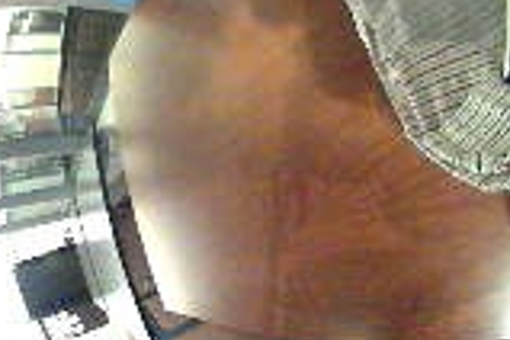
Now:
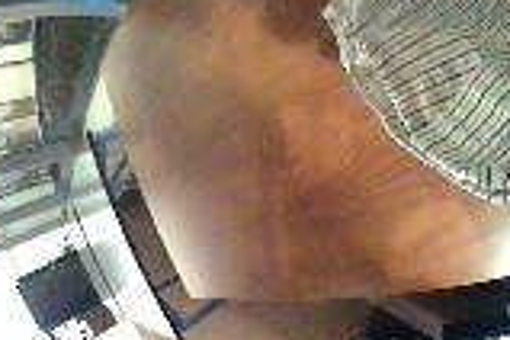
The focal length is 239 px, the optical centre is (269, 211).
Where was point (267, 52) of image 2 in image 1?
[262, 47]
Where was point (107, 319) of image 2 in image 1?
[99, 317]
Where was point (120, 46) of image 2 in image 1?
[126, 42]
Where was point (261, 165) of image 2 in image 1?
[244, 174]
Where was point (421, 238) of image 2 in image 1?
[426, 282]
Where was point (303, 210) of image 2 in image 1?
[285, 231]
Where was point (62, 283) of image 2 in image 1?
[58, 275]
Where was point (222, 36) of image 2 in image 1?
[220, 31]
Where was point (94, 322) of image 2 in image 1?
[86, 318]
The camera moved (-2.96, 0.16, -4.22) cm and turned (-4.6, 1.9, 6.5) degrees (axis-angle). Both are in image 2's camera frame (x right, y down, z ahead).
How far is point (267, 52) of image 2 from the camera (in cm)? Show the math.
Match in image 1: (262, 47)
Lens distortion: too large to triangulate
Depth ~ 23.0 cm
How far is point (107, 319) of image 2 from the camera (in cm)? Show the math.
Match in image 1: (99, 317)
Lens distortion: too large to triangulate
Depth ~ 507.9 cm
